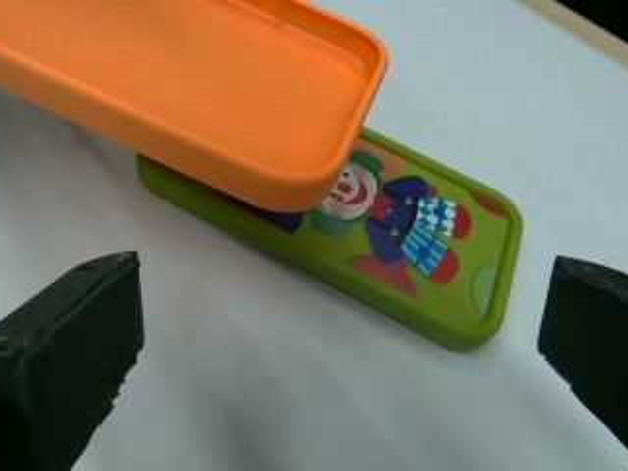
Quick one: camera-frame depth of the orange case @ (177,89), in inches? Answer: 4.3 inches, roughly.
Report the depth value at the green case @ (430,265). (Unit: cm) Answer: Estimated at 15.9 centimeters.
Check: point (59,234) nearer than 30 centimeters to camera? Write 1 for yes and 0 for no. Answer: 1
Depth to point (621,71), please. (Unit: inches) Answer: Roughly 11.5 inches.
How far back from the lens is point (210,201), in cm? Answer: Point (210,201) sits about 15.4 centimeters away.
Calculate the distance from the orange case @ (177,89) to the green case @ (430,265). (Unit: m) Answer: Straight line: 0.105 meters.
